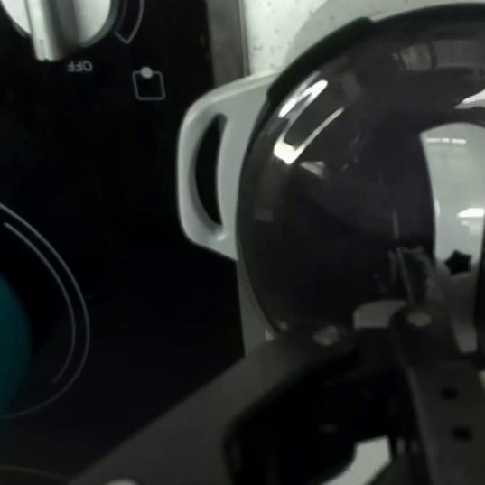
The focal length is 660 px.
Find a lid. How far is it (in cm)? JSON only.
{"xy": [453, 140], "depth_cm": 15.7}
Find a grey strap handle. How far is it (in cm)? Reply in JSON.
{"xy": [233, 102], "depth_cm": 17.2}
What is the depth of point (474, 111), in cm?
15.6
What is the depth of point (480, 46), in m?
0.151
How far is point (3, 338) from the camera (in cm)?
26.9
